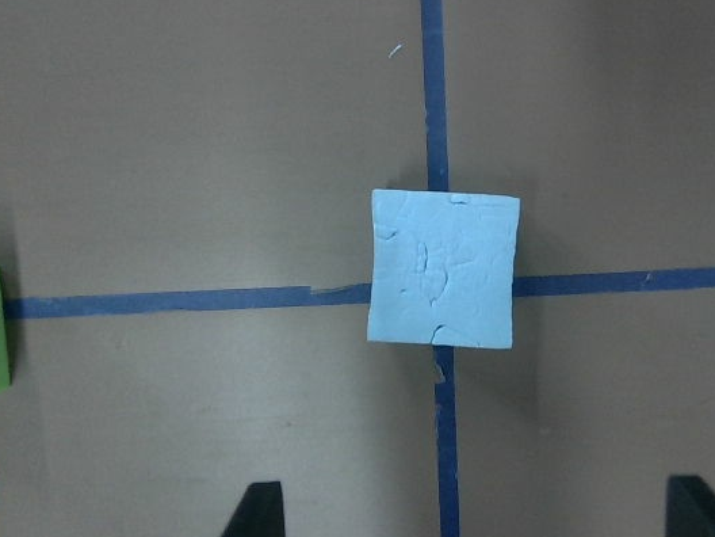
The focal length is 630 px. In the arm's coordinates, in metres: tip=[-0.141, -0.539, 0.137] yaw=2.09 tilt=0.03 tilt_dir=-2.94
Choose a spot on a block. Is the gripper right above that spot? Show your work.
Block: pixel (443, 267)
Where the gripper would land: (447, 356)
Offset right in the picture ≈ -0.003 m
Offset up in the picture ≈ 0.050 m
Picture right, in the arm's axes = (cos(yaw), sin(yaw)) = (cos(2.09), sin(2.09)) = (-0.496, 0.868)
Picture up, in the arm's axes = (-sin(yaw), cos(yaw)) = (-0.868, -0.496)
Move = offset right × picture right + offset up × picture up = -0.003 × (-0.496, 0.868) + 0.050 × (-0.868, -0.496) = (-0.042, -0.027) m
Goal = tip + move = (-0.141, -0.539) + (-0.042, -0.027) = (-0.183, -0.566) m
Distance to move = √((-0.042)² + (-0.027)²) = 0.050 m
Lined up (within 0.02 m)? 0.050 ≥ 0.02, so no
